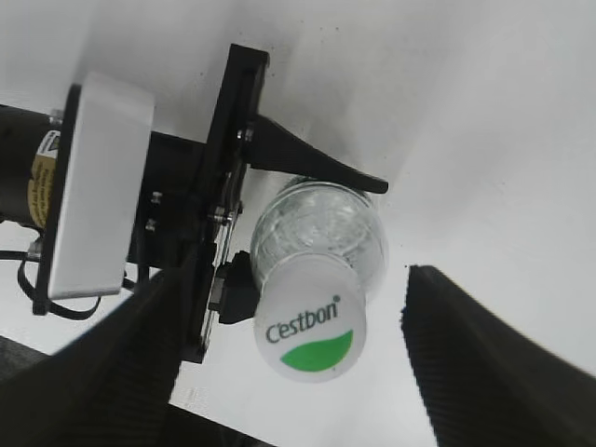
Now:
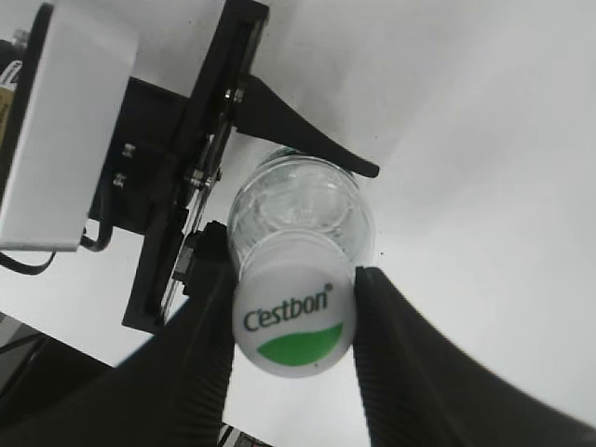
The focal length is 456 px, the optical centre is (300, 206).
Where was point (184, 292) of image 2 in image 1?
[220, 321]
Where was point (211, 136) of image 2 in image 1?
[229, 174]
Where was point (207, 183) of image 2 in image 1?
[229, 218]
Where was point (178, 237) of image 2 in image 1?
[209, 270]
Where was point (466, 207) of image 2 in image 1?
[481, 211]
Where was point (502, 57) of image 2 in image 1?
[495, 65]
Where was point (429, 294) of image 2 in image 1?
hidden
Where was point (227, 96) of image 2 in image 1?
[239, 137]
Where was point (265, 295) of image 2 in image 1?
[282, 310]
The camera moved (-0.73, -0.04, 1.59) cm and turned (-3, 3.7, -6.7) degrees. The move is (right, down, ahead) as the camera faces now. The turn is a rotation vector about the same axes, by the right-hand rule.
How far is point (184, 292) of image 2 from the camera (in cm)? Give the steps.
Same point in image 1: (220, 321)
Lens distortion: small
Corrected for the turn = (220, 321) rotated by (3, -3.7, 6.7) degrees = (179, 286)
Disparity in y = 286 - 292 = -6 px, too small to triangulate
Depth by eye ≈ 22.5 cm
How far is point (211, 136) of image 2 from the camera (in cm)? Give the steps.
Same point in image 1: (229, 174)
Lens distortion: small
Corrected for the turn = (229, 174) rotated by (3, -3.7, 6.7) degrees = (204, 139)
Disparity in x = 204 - 211 = -7 px, too small to triangulate
Depth by eye ≈ 21.8 cm
